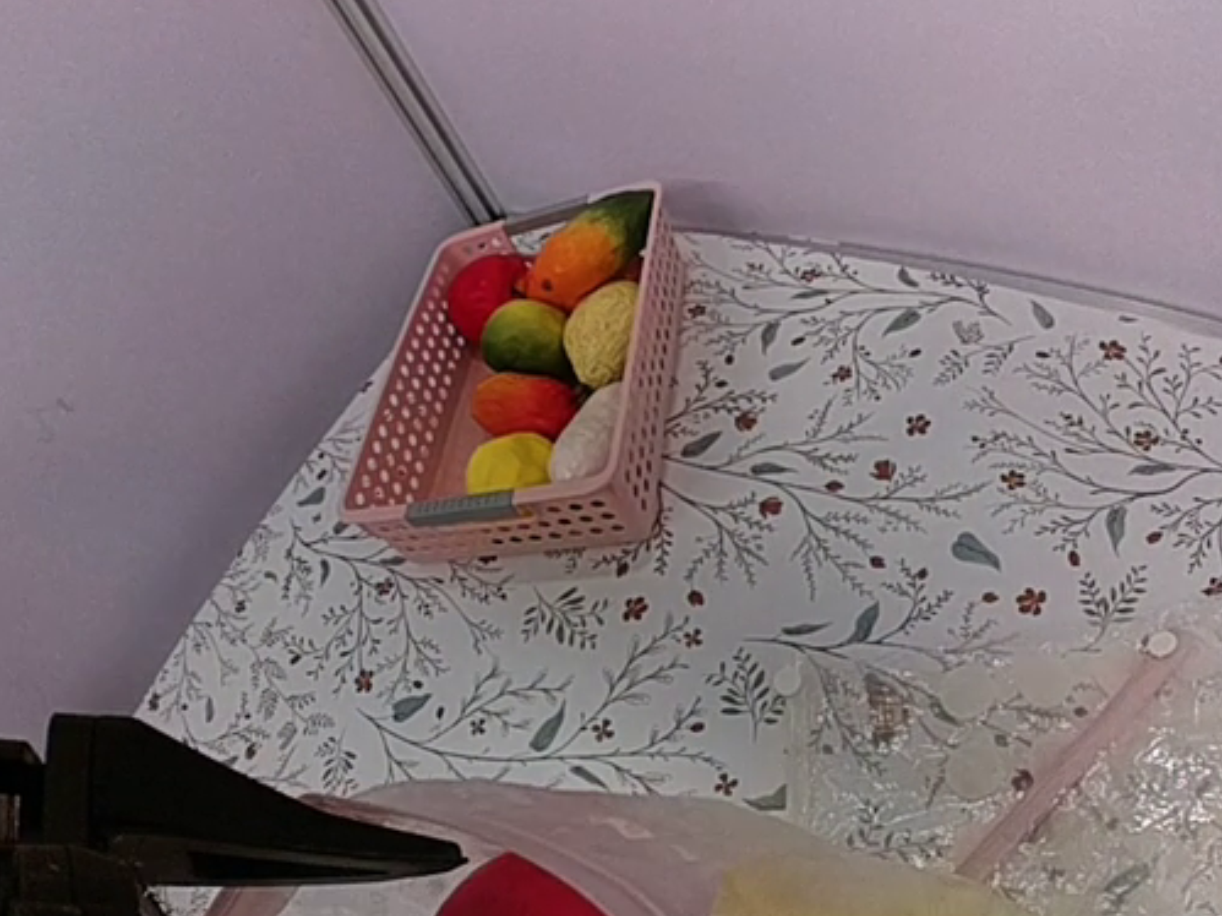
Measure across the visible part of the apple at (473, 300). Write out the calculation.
Physical span ≈ 7.5 cm
Endpoints: (453, 325), (511, 256)
Span in pixels = √((511 - 453)² + (325 - 256)²) = 90 px
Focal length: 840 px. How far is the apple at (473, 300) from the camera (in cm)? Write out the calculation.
Distance = focal length · physical span / span in pixels = 840 · 7.5 / 90 = 70.0 cm
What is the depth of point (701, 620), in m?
0.49
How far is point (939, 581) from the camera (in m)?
0.45
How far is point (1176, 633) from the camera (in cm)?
38.4
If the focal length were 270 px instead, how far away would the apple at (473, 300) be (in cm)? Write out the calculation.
Distance = focal length · physical span / span in pixels = 270 · 7.5 / 90 = 22.5 cm
